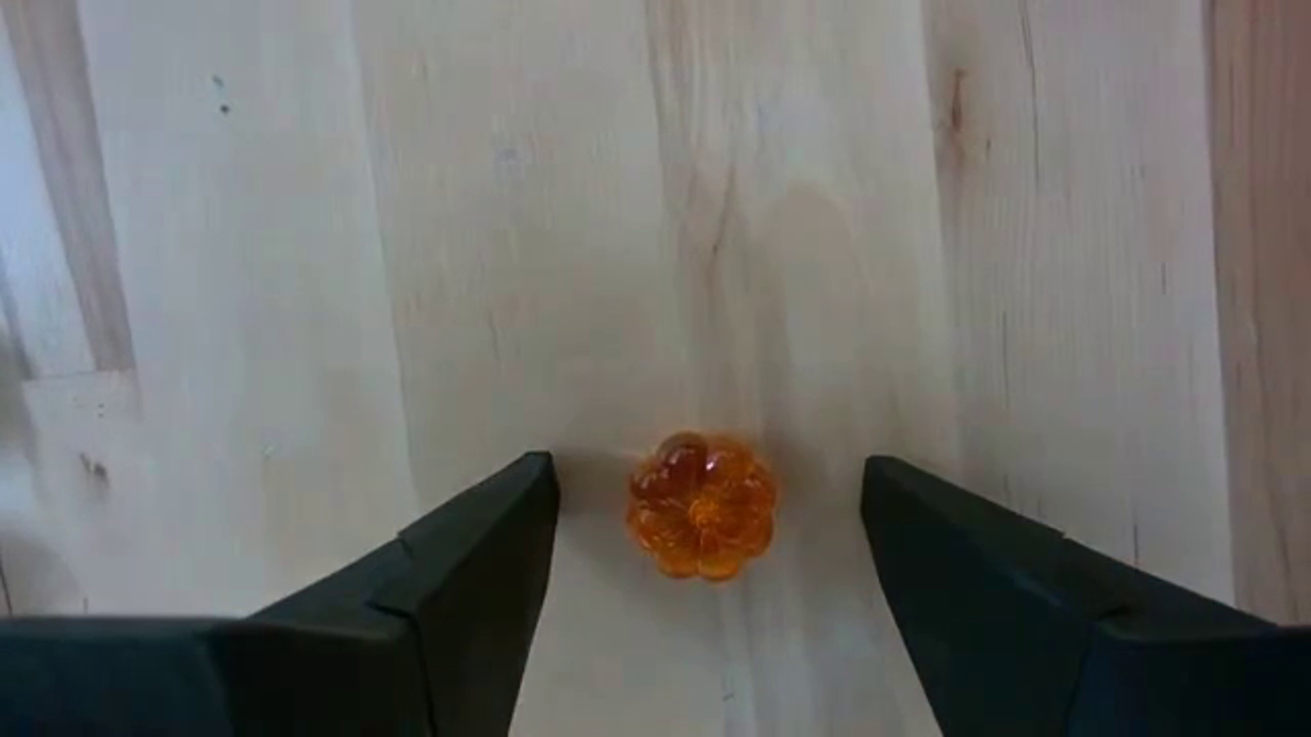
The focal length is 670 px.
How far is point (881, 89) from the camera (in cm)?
9.9
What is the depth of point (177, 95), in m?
0.100
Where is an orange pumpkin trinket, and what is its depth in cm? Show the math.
Location: (703, 490)
Edges: (629, 500), (770, 512)
Span in the image = √((770 − 629)² + (512 − 500)²) = 142 px
True span ≈ 2.2 cm
Distance = focal length × true span ÷ span in the image = 670 × 2.2 ÷ 142 = 10.4 cm
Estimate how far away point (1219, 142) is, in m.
0.099
